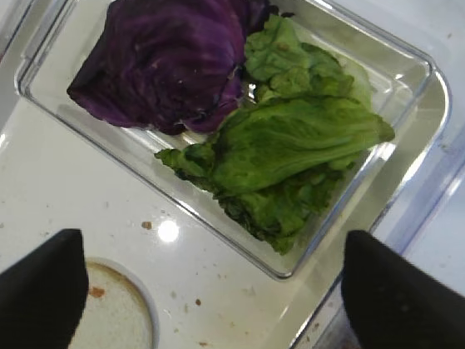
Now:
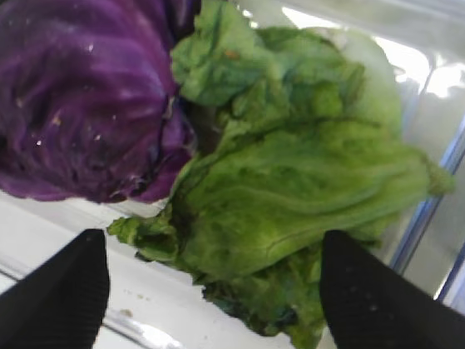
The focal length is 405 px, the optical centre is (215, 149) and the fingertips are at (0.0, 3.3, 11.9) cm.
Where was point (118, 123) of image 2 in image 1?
[197, 75]
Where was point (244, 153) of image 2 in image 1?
[276, 108]
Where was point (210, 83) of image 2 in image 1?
[263, 62]
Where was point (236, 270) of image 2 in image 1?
[249, 185]
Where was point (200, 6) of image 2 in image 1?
[268, 17]
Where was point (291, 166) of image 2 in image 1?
[302, 120]
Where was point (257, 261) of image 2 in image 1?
[265, 180]
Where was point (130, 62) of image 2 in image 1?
[218, 39]
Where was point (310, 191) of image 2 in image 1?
[312, 135]
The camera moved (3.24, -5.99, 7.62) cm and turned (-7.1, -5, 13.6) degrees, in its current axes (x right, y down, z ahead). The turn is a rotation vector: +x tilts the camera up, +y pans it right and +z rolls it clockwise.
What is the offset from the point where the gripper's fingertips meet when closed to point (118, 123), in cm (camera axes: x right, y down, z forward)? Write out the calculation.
Match in image 1: (197, 75)
Lens distortion: small
Without the rotation = (197, 75) rotated by (7.1, 5, -13.6) degrees = (209, 25)
Parallax in y = 25 - 123 = -98 px
Pixels from centre = 25 - 149 = -124 px
Depth = (focal length · move down - pixels from centre · move ahead) / parallax = (405 · (-5.99) - (-124) · 7.62) / (-98) = (-2425.95 - (-944.88)) / (-98) = -1481.07 / (-98) = 15.1 cm
Right of the camera = (x - centre x) · depth / focal length = (118 - 215) · 15.1 / 405 = -3.6 cm
Down from the camera = (y - centre y) · depth / focal length = (123 - 149) · 15.1 / 405 = -1.0 cm
From the fingertips = (right, down, depth) - fingertips = (-3.6, -1.0, 15.1) - (0.0, 3.3, 11.9) = (-3.6, -4.3, 3.2) cm
If I closed now, would that point be between the fingertips? no
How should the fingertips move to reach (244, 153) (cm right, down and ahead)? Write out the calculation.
Match in image 1: (276, 108)
Lens distortion: small
Without the rotation = (276, 108) rotated by (7.1, 5, -13.6) degrees = (296, 38)
Parallax in y = 38 - 153 = -115 px
Pixels from centre = 38 - 149 = -111 px
Depth = (focal length · move down - pixels from centre · move ahead) / parallax = (405 · (-5.99) - (-111) · 7.62) / (-115) = (-2425.95 - (-845.82)) / (-115) = -1580.13 / (-115) = 13.7 cm
Right of the camera = (x - centre x) · depth / focal length = (244 - 215) · 13.7 / 405 = 1.0 cm
Down from the camera = (y - centre y) · depth / focal length = (153 - 149) · 13.7 / 405 = 0.1 cm
From the fingertips = (right, down, depth) - fingertips = (1.0, 0.1, 13.7) - (0.0, 3.3, 11.9) = (1.0, -3.2, 1.8) cm
If I closed now, would that point be between the fingertips? no
